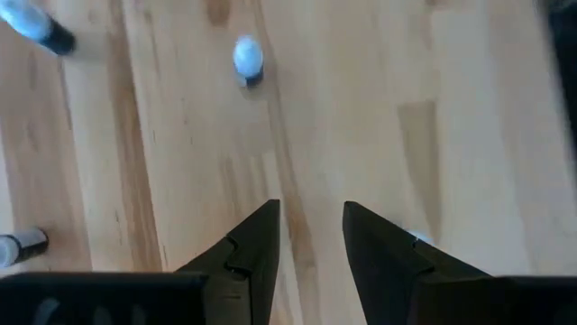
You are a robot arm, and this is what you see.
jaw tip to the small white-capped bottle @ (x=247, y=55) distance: 114 millimeters.
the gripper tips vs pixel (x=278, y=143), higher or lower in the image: Lower.
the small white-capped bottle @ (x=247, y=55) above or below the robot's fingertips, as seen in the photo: Above.
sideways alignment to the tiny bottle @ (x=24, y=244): 174 millimeters to the left.
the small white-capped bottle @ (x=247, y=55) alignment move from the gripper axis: 37 millimeters to the left, 57 millimeters up.
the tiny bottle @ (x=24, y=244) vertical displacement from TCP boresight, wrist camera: 51 millimeters down.
